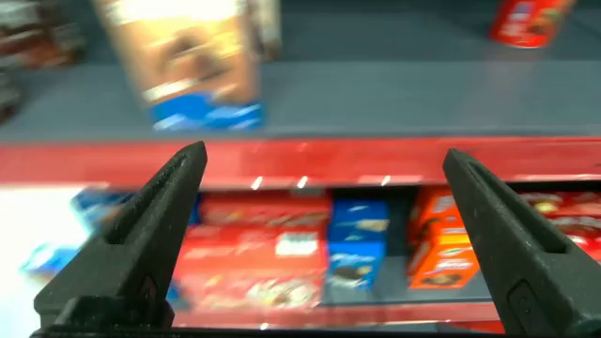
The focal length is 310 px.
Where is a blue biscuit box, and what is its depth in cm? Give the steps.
Location: (360, 216)
Endpoints: (353, 288), (360, 200)
Apparent size = √((360 − 353)² + (288 − 200)²) = 88 px
True size ≈ 16.2 cm
Depth = focal length × true size / apparent size = 310 × 16.2 / 88 = 57.1 cm
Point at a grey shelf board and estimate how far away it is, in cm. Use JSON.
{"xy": [392, 69], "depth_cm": 33.6}
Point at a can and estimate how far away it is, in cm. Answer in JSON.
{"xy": [527, 24], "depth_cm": 36.3}
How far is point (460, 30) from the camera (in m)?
0.411
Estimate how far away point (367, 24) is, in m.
0.414
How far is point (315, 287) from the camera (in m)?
0.475
